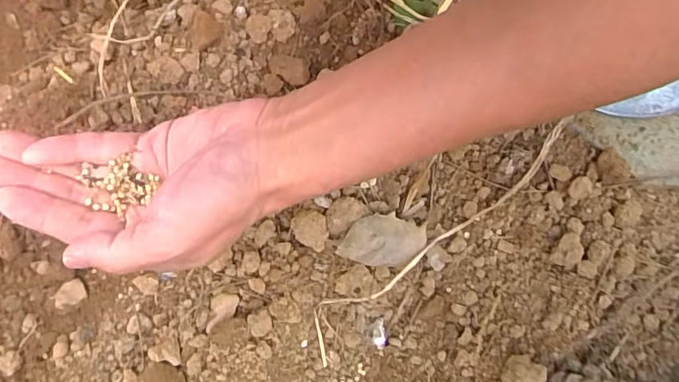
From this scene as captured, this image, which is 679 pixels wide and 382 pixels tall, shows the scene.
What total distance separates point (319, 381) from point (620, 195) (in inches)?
9.56

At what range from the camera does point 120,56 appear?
394 millimetres

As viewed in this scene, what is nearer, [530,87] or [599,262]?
[530,87]

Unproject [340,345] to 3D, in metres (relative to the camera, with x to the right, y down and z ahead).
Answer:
(0.001, 0.107, 0.356)

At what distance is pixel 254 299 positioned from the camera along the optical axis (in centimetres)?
34.4

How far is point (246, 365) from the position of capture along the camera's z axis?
332 mm

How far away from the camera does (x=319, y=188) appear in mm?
241

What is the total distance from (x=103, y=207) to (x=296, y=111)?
0.380ft

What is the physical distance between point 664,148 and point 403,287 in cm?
20.2

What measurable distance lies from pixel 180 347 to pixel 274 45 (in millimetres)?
233

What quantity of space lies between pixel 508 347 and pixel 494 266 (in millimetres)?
59

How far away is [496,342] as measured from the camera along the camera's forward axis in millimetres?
339

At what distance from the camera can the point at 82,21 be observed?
0.434m

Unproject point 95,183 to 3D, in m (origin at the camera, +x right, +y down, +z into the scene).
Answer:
(-0.129, -0.004, 0.273)

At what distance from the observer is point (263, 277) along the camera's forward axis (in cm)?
34.4

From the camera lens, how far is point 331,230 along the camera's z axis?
34.7cm

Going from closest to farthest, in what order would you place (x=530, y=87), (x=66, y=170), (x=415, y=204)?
(x=530, y=87), (x=66, y=170), (x=415, y=204)

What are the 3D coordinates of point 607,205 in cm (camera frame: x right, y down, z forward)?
(18.4, 1.0, 35.3)

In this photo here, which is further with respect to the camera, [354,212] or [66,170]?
[354,212]

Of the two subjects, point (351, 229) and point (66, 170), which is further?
point (351, 229)

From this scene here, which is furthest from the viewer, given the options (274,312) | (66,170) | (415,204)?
(415,204)

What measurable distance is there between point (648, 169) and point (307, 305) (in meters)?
0.248

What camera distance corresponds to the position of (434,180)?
380 millimetres
